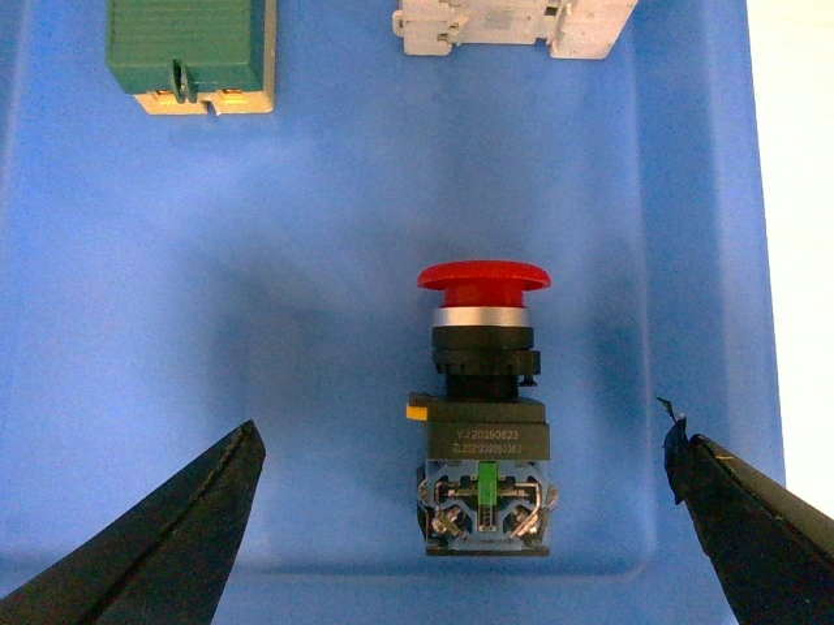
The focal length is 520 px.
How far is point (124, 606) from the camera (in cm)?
6.2
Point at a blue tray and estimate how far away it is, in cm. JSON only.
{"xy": [261, 326], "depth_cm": 17.0}
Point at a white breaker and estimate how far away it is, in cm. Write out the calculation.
Pixel: (515, 24)
Endpoints: (392, 29), (622, 29)
Apparent span = 622 - 392 = 230 px
Real span: about 7.6 cm
Distance = focal length * real span / apparent span = 520 * 7.6 / 230 = 17.2 cm
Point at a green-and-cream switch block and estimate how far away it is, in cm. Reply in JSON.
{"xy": [189, 52], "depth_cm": 15.0}
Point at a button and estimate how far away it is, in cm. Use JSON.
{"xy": [482, 404], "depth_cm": 13.4}
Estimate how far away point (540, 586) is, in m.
0.157
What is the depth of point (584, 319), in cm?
17.1
